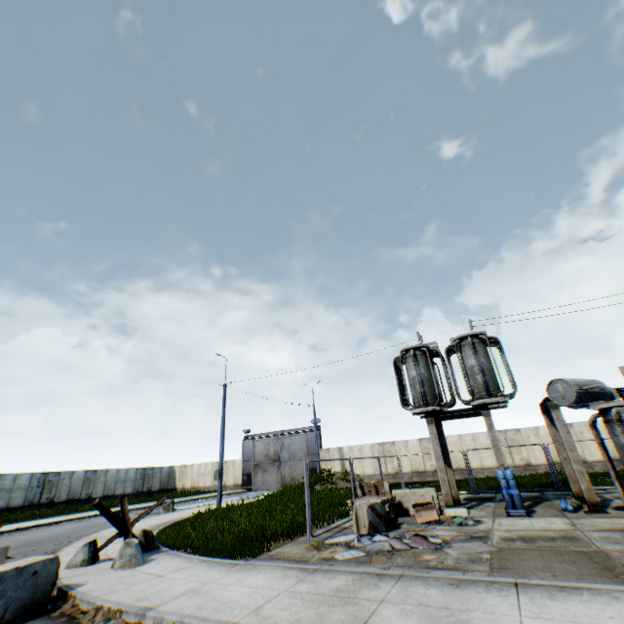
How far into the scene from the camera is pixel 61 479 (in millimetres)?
32500

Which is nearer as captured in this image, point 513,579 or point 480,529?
point 513,579

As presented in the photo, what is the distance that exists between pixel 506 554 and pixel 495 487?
46.9 ft

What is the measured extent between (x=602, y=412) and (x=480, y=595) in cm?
693

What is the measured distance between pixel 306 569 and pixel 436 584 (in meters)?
2.76

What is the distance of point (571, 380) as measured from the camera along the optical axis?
371 inches

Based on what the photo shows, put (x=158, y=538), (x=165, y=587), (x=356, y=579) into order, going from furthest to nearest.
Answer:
1. (x=158, y=538)
2. (x=165, y=587)
3. (x=356, y=579)

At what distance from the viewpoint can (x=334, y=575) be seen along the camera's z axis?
6.27 meters

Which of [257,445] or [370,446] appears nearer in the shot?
[370,446]

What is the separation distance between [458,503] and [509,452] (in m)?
17.5

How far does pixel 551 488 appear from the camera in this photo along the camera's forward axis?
15.0 meters

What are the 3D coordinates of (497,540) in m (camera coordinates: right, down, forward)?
(4.65, 5.72, 7.80)

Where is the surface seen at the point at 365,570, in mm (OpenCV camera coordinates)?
(1091, 5315, 6406)

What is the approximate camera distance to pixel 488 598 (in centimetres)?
478

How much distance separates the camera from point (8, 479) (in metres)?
29.0

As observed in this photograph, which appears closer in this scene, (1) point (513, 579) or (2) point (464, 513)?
(1) point (513, 579)

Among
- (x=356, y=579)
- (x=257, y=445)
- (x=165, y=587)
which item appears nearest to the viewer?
(x=356, y=579)

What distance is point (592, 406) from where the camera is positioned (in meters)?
9.12

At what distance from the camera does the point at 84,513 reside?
78.1ft

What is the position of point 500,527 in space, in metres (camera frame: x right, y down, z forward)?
(5.47, 6.26, 9.05)

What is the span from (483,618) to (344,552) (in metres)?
4.39

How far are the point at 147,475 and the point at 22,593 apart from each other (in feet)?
134

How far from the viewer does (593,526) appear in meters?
8.35
